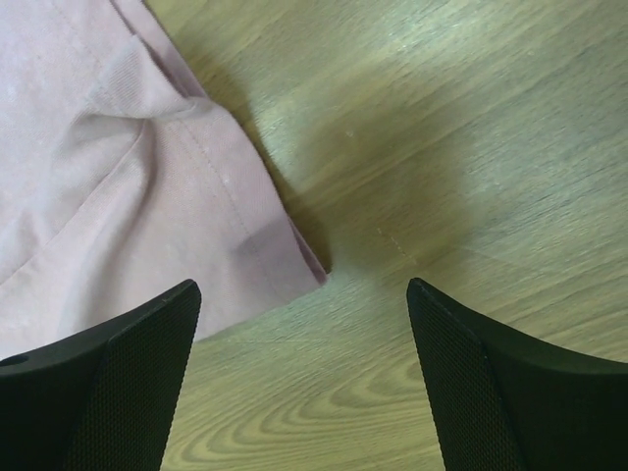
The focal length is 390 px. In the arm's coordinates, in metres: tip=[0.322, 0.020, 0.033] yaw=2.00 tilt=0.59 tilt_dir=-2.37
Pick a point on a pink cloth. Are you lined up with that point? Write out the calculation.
Pink cloth: pixel (135, 188)
Spot straight below the gripper: (312, 268)
Offset right in the picture ~ -0.078 m
Offset up in the picture ~ 0.034 m
Picture right, in the arm's axes = (cos(yaw), sin(yaw)) = (cos(2.00), sin(2.00)) = (-0.416, 0.909)
Picture up, in the arm's axes = (-sin(yaw), cos(yaw)) = (-0.909, -0.416)
Move = offset right * picture right + offset up * picture up = -0.078 * (-0.416, 0.909) + 0.034 * (-0.909, -0.416) = (0.002, -0.085) m
Target = tip + move = (0.322, 0.020) + (0.002, -0.085) = (0.324, -0.065) m
Length of the move = sqrt(0.002**2 + (-0.085)**2) = 0.085 m
Lined up (within 0.02 m)? 0.085 >= 0.02, so no
